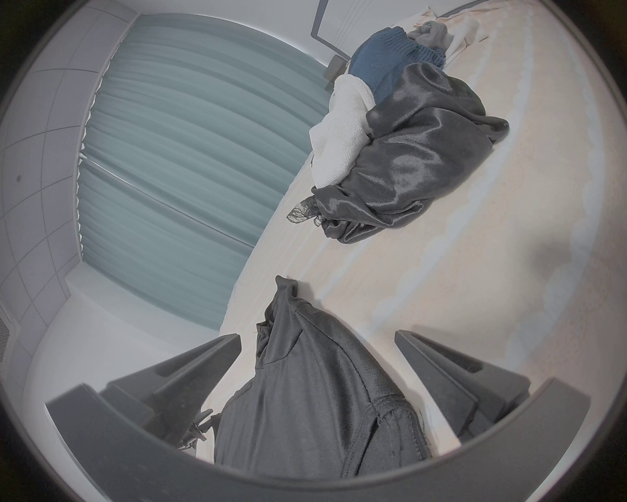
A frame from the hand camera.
Pixel x=400, y=107 — depth?
(A) 0.10 m (B) 0.18 m
-> A
Pixel x=337, y=392 — depth?
(A) 0.22 m (B) 0.11 m
-> B
Pixel x=186, y=202 — depth?
(A) 0.27 m (B) 1.27 m (C) 0.59 m
-> B
Pixel x=287, y=239 — depth?
(A) 0.32 m (B) 0.47 m
-> B
Pixel x=458, y=160 — depth?
(A) 0.06 m (B) 0.09 m
-> B
Pixel x=180, y=348 — depth?
(A) 3.23 m (B) 1.71 m (C) 0.90 m (D) 6.10 m
-> B
